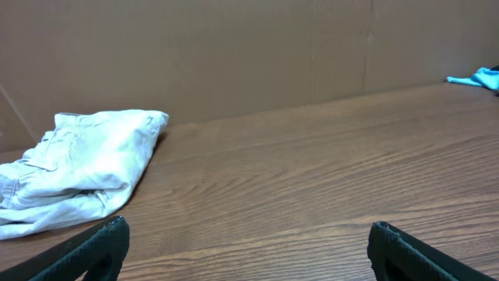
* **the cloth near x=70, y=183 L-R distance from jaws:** 0.25 meters to the left
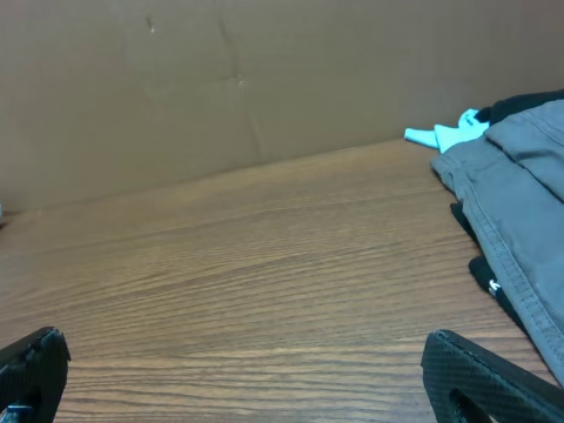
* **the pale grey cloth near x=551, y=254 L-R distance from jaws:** 0.22 meters to the right
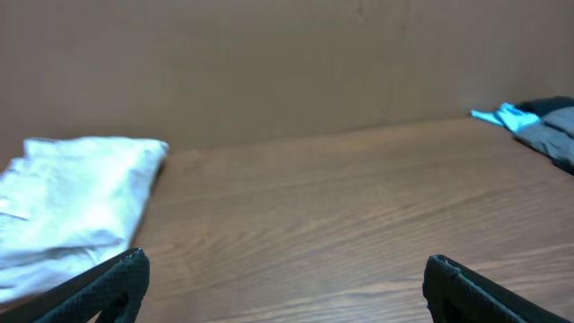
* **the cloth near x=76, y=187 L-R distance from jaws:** 0.31 meters to the left
